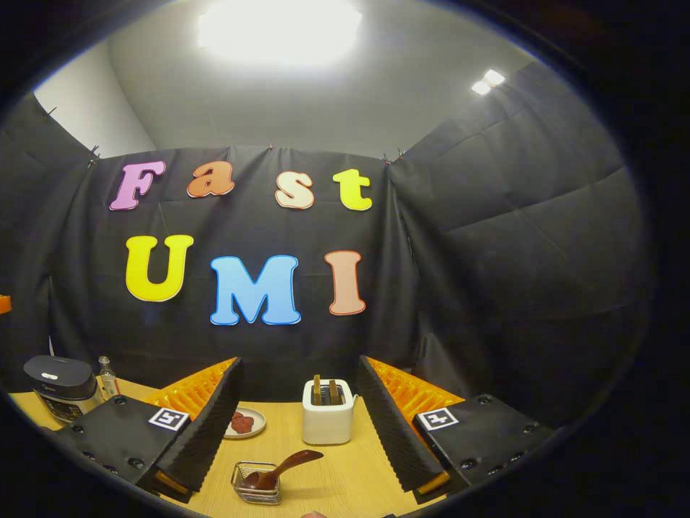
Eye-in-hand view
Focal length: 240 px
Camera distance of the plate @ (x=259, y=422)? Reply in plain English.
About 485 mm from the camera.
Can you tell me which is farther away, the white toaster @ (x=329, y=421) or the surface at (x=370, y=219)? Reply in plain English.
The surface at (x=370, y=219) is further.
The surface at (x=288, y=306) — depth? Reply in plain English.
932 mm or so.
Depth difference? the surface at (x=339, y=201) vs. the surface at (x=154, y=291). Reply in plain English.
504 mm behind.
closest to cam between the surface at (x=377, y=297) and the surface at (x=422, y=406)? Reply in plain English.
I'd say the surface at (x=422, y=406).
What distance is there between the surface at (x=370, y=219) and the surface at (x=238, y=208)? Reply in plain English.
About 686 mm apart.
